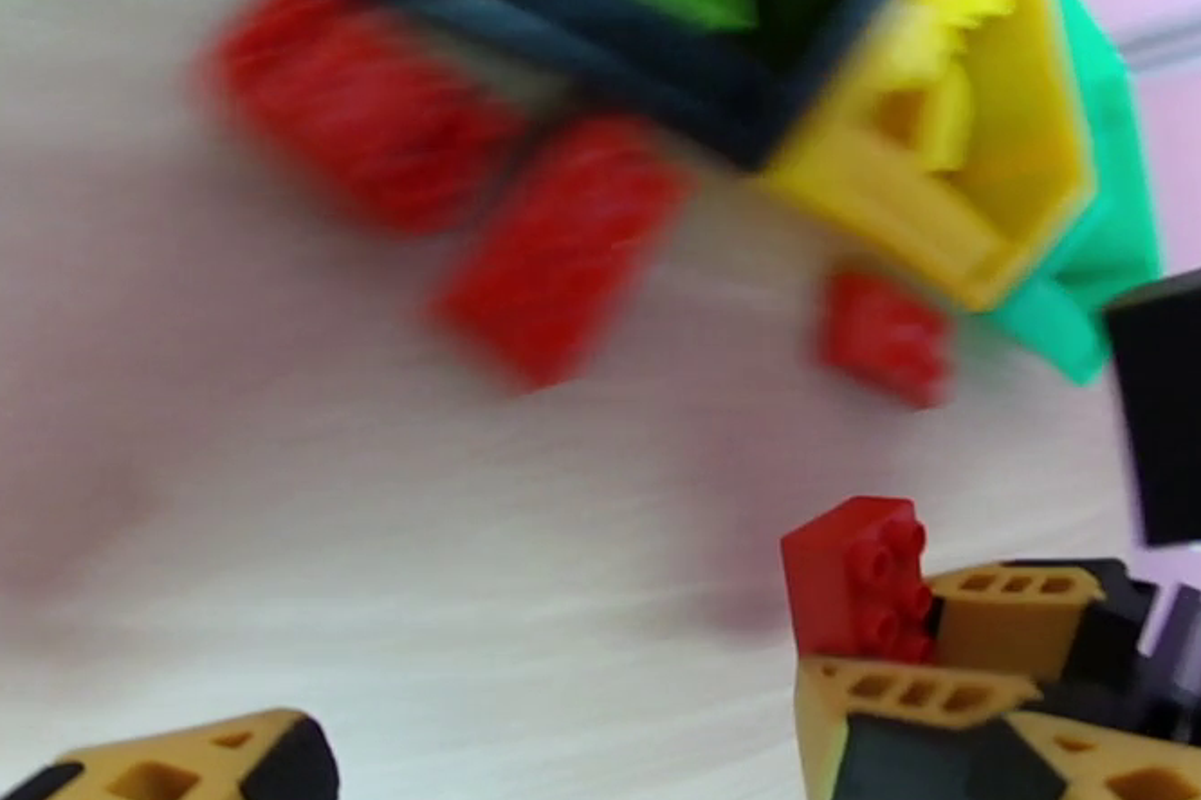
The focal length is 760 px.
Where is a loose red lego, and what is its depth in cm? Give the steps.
Position in the image: (559, 249)
Edge pixels: (506, 201), (624, 283)
Apparent size = √((624 − 506)² + (283 − 201)²) = 144 px
True size ≈ 3.2 cm
Distance from the camera = focal length × true size ÷ apparent size = 760 × 3.2 ÷ 144 = 16.9 cm
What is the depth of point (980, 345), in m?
0.315
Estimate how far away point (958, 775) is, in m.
0.113
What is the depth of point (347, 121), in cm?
13.4
